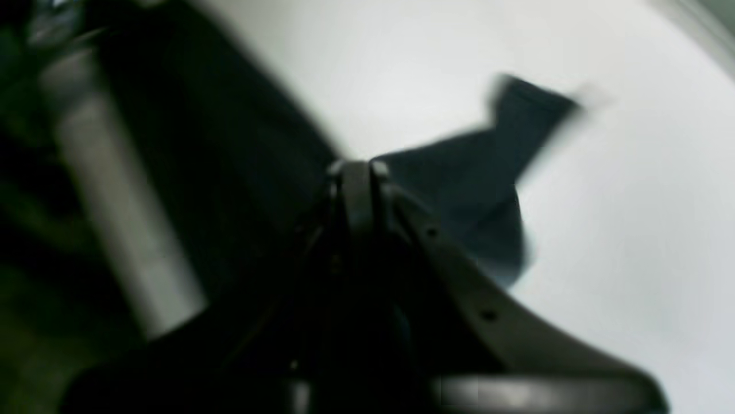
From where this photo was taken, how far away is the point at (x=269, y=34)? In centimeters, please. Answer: 31.8 centimeters
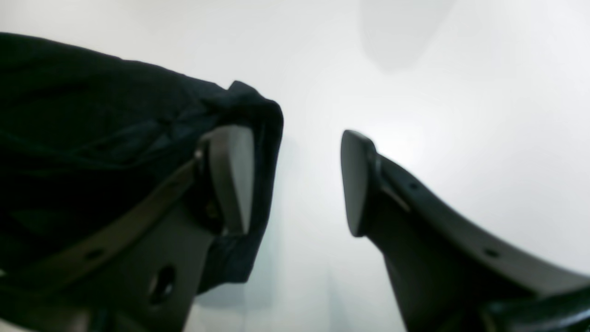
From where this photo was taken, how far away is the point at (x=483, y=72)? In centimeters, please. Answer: 27.5 centimeters
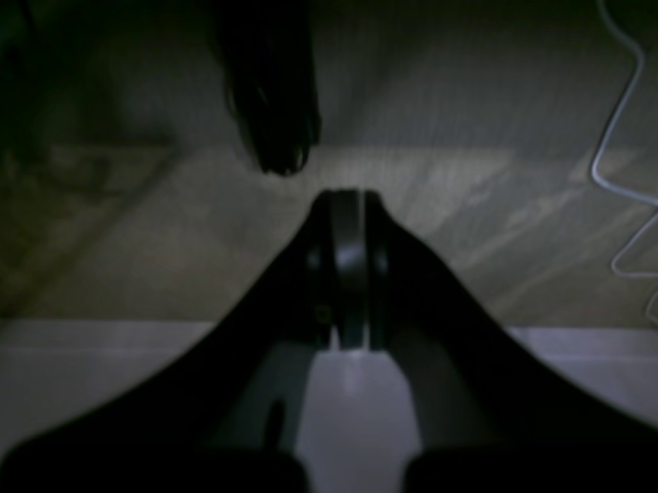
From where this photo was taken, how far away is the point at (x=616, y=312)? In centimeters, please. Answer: 107.6 centimeters
